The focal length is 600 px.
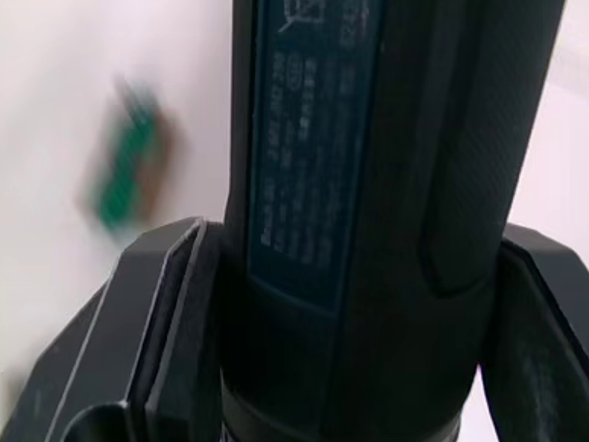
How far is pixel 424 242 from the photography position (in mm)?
64

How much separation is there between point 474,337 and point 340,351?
19mm

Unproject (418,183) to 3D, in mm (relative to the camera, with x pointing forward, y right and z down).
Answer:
(61, 13, -4)

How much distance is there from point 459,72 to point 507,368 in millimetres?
41

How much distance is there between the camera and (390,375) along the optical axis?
72mm

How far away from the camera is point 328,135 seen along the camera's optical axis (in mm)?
60

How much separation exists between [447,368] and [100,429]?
0.136ft

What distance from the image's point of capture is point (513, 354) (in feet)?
0.25

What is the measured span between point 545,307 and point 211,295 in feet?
0.13

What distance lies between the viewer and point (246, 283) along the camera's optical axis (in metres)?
0.07

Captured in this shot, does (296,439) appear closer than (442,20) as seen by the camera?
No

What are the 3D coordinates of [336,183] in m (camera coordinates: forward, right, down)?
(0.062, 0.004, -0.004)

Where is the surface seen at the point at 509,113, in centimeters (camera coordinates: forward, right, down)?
(6.2, 2.3, -1.1)

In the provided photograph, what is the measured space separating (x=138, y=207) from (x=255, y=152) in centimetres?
14.3

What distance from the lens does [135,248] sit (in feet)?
0.25

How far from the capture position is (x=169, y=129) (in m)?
0.21

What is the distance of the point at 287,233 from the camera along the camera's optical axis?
0.07 meters

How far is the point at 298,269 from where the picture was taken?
68mm

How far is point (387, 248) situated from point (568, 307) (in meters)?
0.02

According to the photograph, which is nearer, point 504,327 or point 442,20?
point 442,20
